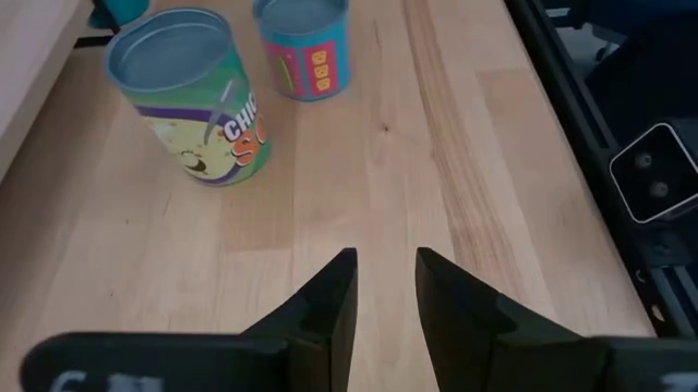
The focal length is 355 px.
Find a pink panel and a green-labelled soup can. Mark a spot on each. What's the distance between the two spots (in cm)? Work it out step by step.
Pink panel: pixel (322, 70), depth ≈ 24.5 cm
Green-labelled soup can: pixel (196, 97), depth ≈ 17.3 cm
Offset across the image ≈ 6.9 cm
Depth offset = 24.5 - 17.3 = 7.2 cm
Distance = √(offset across the image² + depth offset²) = √(6.9² + 7.2²) = 10.0 cm
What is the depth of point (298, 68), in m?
0.24
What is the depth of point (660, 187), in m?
0.18
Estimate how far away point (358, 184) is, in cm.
23.3
